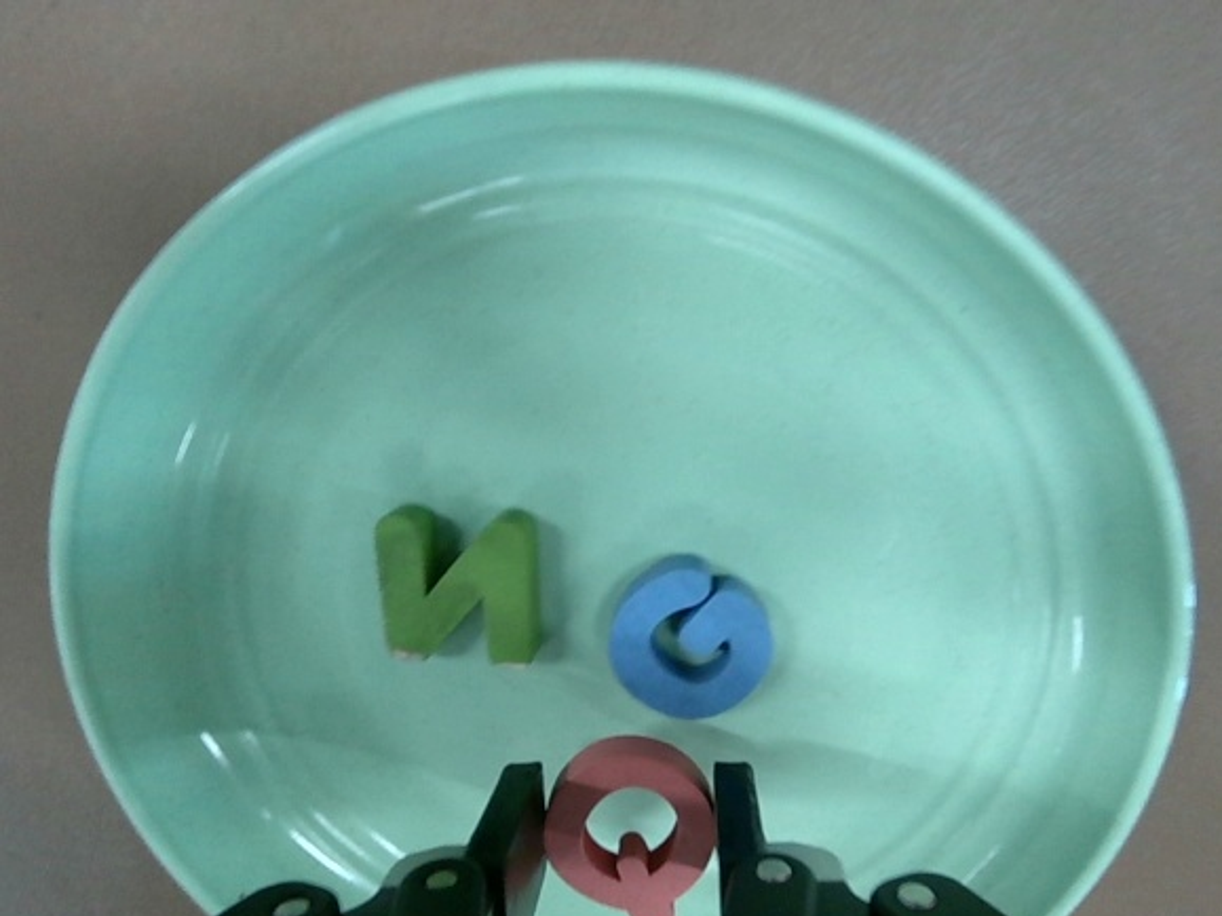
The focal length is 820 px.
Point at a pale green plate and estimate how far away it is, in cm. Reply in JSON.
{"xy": [663, 311], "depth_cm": 14.2}
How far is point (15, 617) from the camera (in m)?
0.171
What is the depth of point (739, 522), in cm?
15.4
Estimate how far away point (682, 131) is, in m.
0.122
